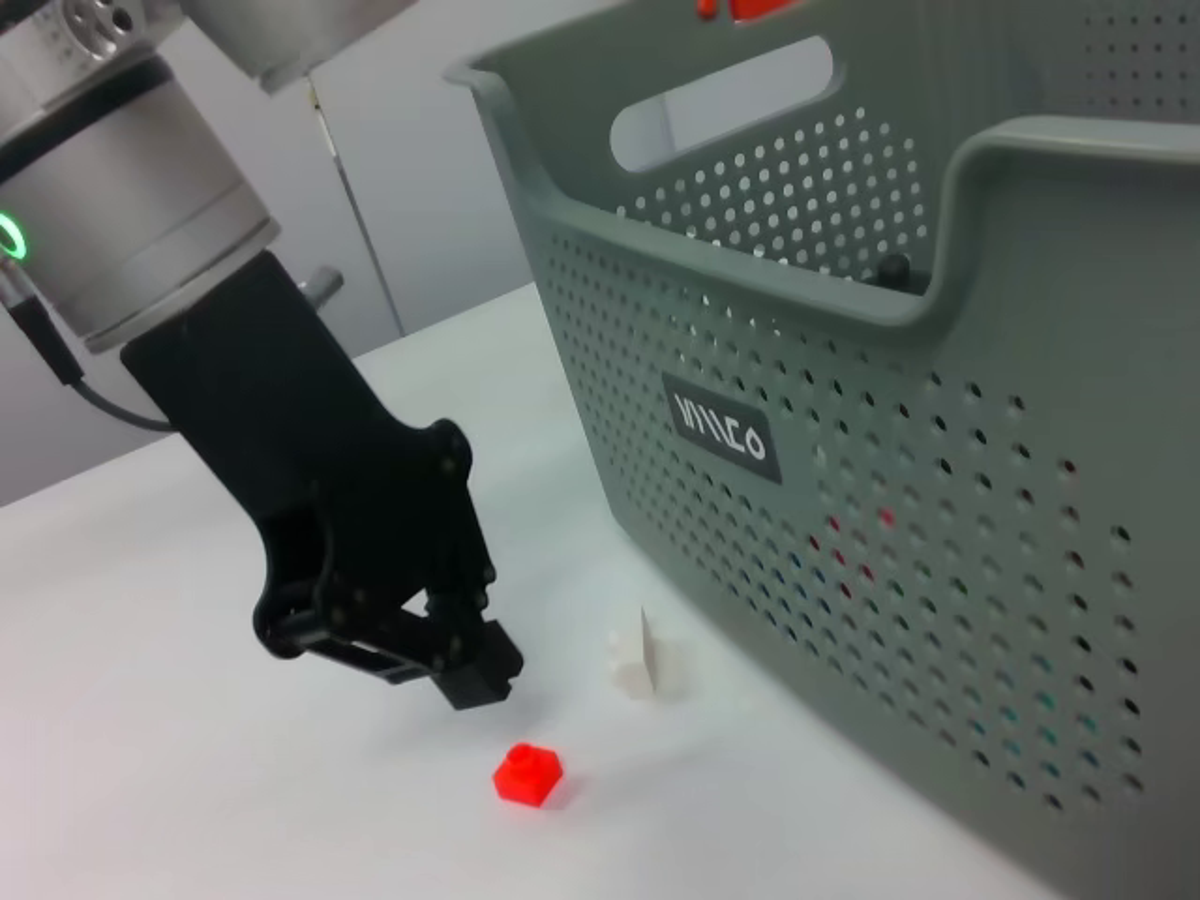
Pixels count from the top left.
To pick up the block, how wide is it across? 18 millimeters
